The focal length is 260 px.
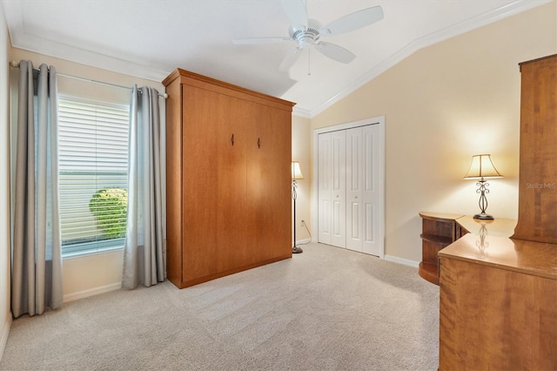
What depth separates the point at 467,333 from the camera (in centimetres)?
124

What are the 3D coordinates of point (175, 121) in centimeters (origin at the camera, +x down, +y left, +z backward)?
(-72, 116, -292)

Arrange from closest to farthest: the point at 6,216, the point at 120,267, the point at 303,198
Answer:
1. the point at 6,216
2. the point at 120,267
3. the point at 303,198

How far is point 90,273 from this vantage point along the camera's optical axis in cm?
271

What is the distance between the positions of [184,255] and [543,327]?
9.19ft

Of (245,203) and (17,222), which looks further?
(245,203)

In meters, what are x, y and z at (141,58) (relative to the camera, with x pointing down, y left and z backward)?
(-1.41, 1.53, -2.88)

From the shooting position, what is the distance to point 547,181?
1.34 metres

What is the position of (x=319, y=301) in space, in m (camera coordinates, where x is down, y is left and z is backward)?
(1.15, -0.41, -2.56)

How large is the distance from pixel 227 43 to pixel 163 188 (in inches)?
71.9

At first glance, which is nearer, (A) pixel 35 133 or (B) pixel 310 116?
(A) pixel 35 133

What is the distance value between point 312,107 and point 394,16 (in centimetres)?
208

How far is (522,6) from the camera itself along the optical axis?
9.00 ft

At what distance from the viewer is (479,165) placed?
9.34 ft

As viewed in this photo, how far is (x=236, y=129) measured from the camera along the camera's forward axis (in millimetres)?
3297

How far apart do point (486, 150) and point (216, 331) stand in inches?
136

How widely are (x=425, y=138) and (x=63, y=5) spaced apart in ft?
13.5

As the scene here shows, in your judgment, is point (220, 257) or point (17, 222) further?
point (220, 257)

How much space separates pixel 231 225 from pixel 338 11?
8.86 ft

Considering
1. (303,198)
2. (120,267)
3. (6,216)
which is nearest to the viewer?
(6,216)

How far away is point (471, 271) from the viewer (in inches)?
48.1

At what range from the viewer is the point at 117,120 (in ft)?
9.42

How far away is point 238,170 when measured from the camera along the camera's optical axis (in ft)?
10.9
